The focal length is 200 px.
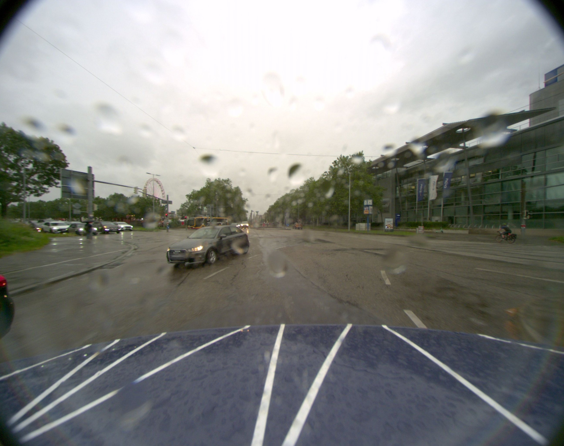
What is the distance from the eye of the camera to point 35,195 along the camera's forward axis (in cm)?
2913

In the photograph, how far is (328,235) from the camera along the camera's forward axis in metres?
19.7

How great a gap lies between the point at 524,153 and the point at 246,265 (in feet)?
161

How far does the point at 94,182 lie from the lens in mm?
17831

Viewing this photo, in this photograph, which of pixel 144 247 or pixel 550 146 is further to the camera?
pixel 550 146

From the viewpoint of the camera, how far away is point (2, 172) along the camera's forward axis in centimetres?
2197

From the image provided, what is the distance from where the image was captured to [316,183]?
58.2m

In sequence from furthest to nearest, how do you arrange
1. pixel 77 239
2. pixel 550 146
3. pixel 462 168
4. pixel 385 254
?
pixel 462 168, pixel 550 146, pixel 77 239, pixel 385 254

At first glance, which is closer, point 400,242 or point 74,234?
point 400,242

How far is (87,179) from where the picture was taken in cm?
1765

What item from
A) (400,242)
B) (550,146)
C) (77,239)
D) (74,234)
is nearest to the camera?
(400,242)

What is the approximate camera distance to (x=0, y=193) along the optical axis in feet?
74.0

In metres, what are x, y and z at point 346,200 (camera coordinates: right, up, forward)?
(12.97, 5.00, 40.80)

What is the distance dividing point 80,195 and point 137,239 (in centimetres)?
560

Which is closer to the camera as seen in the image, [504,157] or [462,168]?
[504,157]

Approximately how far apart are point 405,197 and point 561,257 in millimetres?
55968

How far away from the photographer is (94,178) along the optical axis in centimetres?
1786

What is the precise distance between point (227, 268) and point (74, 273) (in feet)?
17.1

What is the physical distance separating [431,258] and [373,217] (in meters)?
65.1

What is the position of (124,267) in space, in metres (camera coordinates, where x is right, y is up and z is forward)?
(-6.40, -1.69, 7.97)

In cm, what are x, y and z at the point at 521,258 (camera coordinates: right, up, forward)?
(1083, -151, 901)

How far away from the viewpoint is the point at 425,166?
50.3m

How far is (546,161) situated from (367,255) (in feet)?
140
